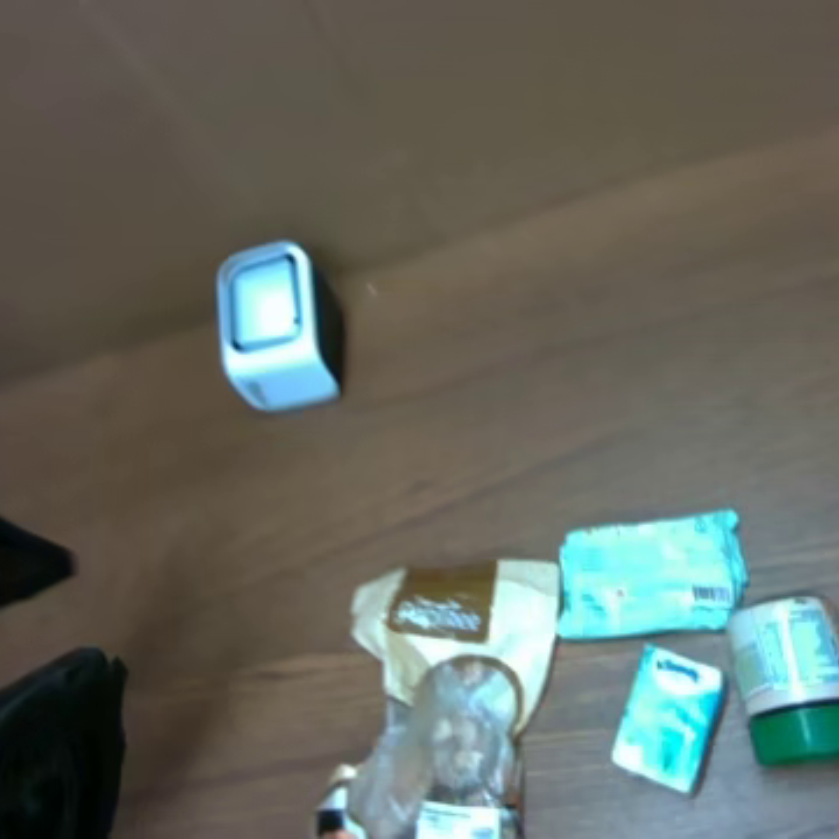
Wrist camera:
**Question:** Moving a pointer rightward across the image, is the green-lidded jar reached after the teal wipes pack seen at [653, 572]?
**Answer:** yes

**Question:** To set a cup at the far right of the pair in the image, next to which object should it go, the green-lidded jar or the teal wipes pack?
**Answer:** the green-lidded jar

